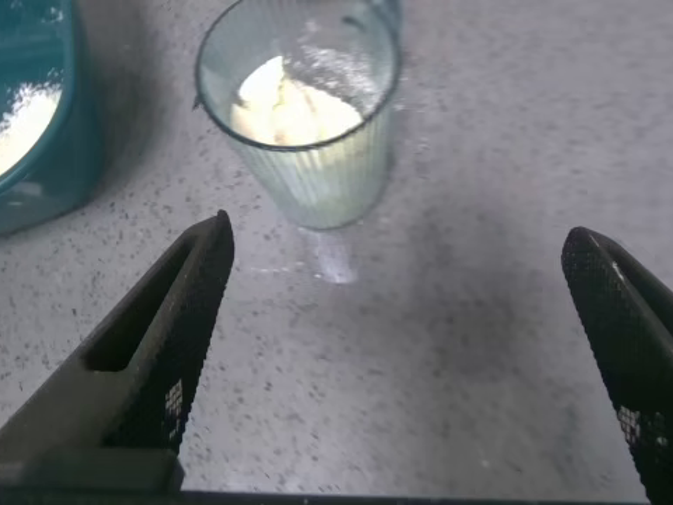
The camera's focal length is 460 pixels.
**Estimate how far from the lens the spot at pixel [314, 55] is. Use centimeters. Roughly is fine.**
23

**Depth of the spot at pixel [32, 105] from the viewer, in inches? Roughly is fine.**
13

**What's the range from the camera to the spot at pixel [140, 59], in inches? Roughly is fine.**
13

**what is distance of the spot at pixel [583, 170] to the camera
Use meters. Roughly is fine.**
0.27

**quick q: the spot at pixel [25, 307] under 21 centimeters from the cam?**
no

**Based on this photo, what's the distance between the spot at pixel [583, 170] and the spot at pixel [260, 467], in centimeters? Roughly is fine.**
26

